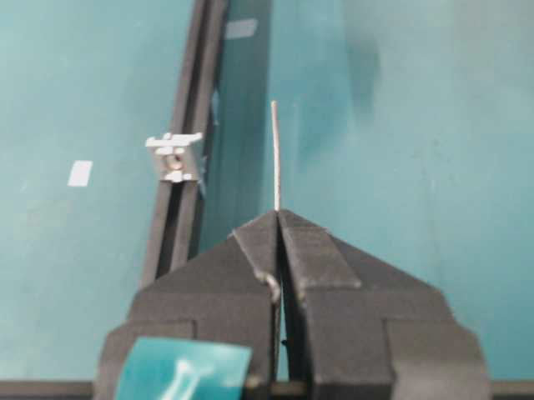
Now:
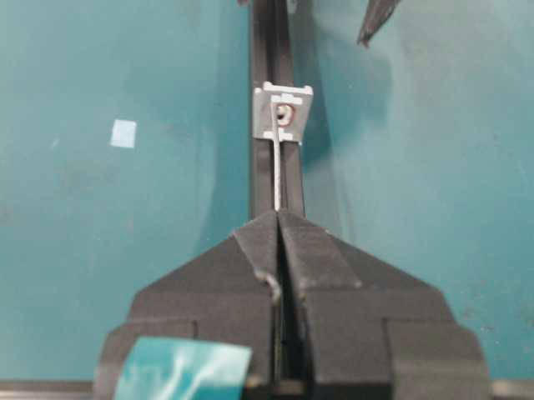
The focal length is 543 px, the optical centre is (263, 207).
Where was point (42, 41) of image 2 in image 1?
[23, 93]
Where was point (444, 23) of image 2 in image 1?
[408, 20]
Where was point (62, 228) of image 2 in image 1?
[22, 263]
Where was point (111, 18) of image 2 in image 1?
[83, 63]
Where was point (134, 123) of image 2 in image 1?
[90, 164]
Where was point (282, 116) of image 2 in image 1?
[178, 160]
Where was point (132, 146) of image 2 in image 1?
[86, 185]
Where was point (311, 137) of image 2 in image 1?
[247, 160]
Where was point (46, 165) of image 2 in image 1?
[15, 208]
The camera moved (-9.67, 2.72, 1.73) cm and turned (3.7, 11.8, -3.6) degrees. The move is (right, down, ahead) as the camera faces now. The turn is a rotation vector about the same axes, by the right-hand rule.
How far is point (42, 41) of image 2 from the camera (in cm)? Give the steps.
Match in image 1: (23, 93)
Lens distortion: small
Without the rotation = (23, 93) rotated by (-3.7, -11.8, 3.6) degrees = (-114, 97)
Disparity in x = -114 - 42 = -156 px
Pixels from centre = -114 - 263 = -377 px
Depth = (focal length · move right - pixels from centre · move ahead) / disparity = (543 · (-9.67) - (-377) · 1.73) / (-156) = (-5250.81 - (-652.21)) / (-156) = -4598.6 / (-156) = 29.5 cm
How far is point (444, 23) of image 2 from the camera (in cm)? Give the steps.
Match in image 1: (408, 20)
Lens distortion: small
Without the rotation = (408, 20) rotated by (-3.7, -11.8, 3.6) degrees = (301, 70)
Disparity in x = 301 - 444 = -143 px
Pixels from centre = 301 - 263 = 38 px
Depth = (focal length · move right - pixels from centre · move ahead) / disparity = (543 · (-9.67) - 38 · 1.73) / (-143) = (-5250.81 - 65.74) / (-143) = -5316.55 / (-143) = 37.2 cm
